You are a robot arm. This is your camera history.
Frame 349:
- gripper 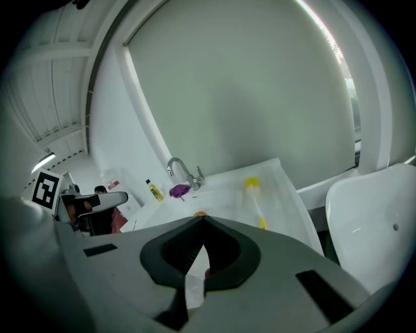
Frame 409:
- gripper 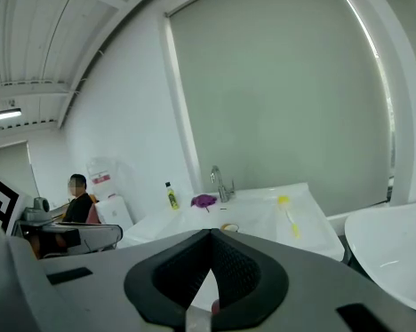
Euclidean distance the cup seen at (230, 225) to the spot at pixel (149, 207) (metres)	0.912
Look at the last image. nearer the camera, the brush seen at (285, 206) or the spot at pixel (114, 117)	brush seen at (285, 206)
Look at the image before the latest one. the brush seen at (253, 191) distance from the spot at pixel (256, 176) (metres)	0.116
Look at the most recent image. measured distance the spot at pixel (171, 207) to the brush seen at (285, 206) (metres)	0.765
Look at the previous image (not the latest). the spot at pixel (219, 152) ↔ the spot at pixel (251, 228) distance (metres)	0.634
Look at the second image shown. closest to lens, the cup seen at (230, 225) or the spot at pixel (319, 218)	spot at pixel (319, 218)
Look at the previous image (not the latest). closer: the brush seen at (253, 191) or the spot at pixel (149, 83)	brush seen at (253, 191)
